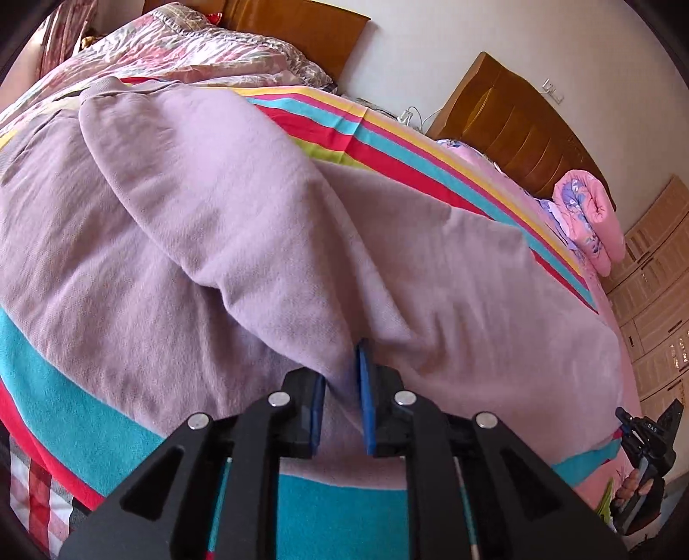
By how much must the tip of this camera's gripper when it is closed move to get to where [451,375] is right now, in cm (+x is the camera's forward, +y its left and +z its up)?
(1.3, -6.6, -2.1)

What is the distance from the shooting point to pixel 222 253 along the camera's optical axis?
0.338 feet

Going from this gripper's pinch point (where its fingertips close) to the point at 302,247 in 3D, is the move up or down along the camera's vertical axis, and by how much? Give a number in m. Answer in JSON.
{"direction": "up", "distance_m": 0.049}

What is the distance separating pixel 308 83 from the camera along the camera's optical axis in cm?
97.7

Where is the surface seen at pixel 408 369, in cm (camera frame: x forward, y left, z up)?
(13.2, -3.4, -4.5)

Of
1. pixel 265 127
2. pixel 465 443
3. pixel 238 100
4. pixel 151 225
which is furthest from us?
pixel 238 100

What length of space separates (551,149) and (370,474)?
190.2 cm

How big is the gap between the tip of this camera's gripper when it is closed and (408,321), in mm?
43

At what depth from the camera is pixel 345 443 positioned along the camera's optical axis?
10.1 cm

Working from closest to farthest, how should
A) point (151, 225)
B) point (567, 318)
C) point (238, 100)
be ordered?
point (151, 225) → point (238, 100) → point (567, 318)

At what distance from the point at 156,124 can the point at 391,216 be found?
0.672 ft

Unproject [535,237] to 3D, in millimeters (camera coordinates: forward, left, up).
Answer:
(424, -383, 91)

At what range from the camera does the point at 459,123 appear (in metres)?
1.179

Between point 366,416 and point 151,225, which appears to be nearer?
point 366,416

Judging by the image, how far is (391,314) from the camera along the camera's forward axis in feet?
0.427

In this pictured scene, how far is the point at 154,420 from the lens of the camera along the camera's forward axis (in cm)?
7.3

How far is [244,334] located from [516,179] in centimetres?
179.1

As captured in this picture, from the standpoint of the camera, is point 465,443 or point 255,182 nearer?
point 465,443

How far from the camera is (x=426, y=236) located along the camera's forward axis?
0.671 feet

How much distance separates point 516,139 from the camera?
113.8cm

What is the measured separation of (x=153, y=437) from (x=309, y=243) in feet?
0.360

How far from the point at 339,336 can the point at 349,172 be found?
0.130 metres

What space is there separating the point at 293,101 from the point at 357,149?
0.464 ft

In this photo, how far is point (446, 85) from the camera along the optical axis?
3.678 feet

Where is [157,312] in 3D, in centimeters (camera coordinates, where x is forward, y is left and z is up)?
(9.5, 8.0, -1.3)

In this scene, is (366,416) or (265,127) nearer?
(366,416)

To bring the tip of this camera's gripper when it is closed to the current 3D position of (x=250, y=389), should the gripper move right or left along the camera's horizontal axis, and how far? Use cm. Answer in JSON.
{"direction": "left", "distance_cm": 3.8}
